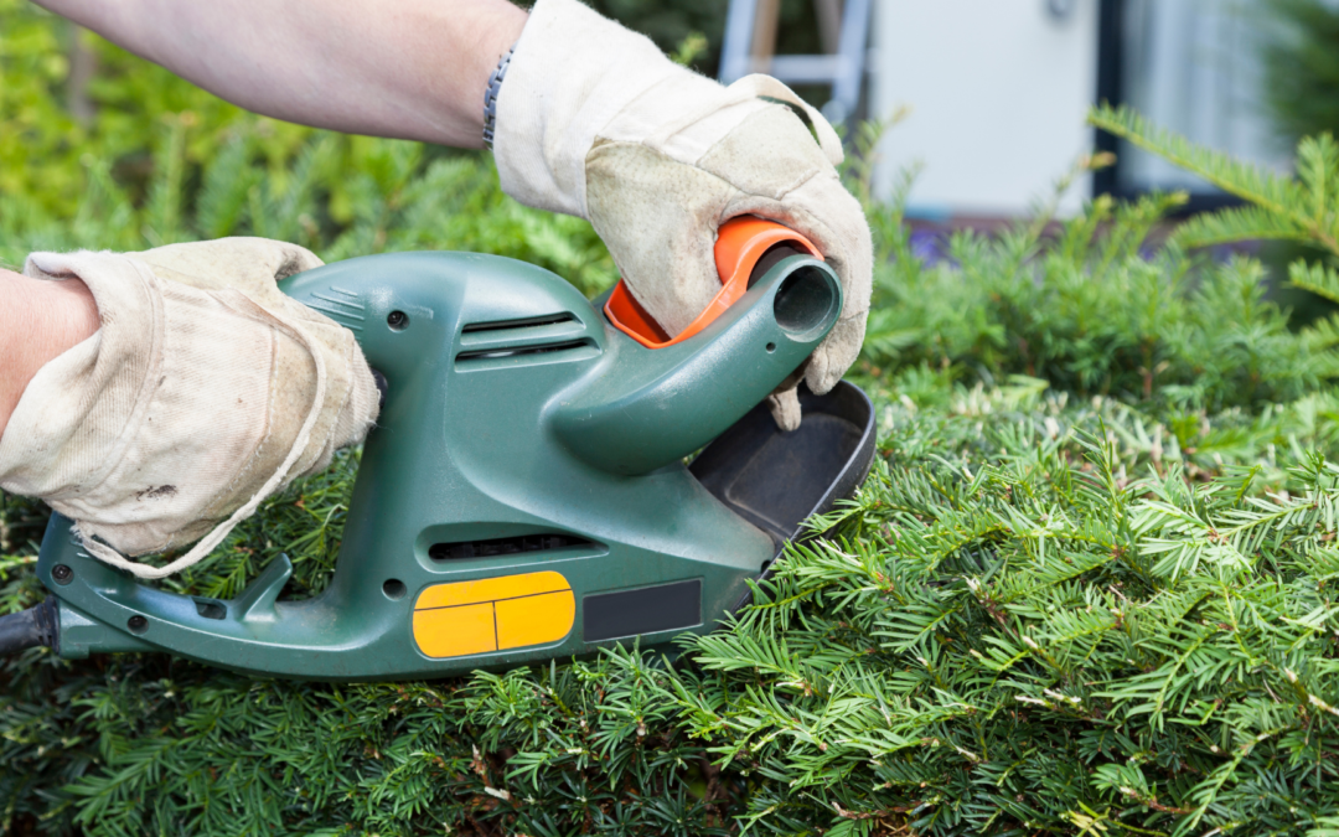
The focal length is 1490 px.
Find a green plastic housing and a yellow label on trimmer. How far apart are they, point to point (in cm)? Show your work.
Green plastic housing: pixel (492, 474), depth ≈ 75.4 cm
Yellow label on trimmer: pixel (492, 614), depth ≈ 75.4 cm
Difference in the image plane ≈ 7.0 cm
Depth difference = 75.4 − 75.4 = 0.0 cm
Distance = √(difference in the image plane² + depth difference²) = √(7.0² + 0.0²) = 7.0 cm
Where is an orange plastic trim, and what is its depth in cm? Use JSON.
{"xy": [730, 269], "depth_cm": 77.1}
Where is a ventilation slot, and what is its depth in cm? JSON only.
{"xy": [503, 547], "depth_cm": 76.8}
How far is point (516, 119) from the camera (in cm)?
81.2
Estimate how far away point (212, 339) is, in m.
0.712
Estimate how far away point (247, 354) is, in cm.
71.8
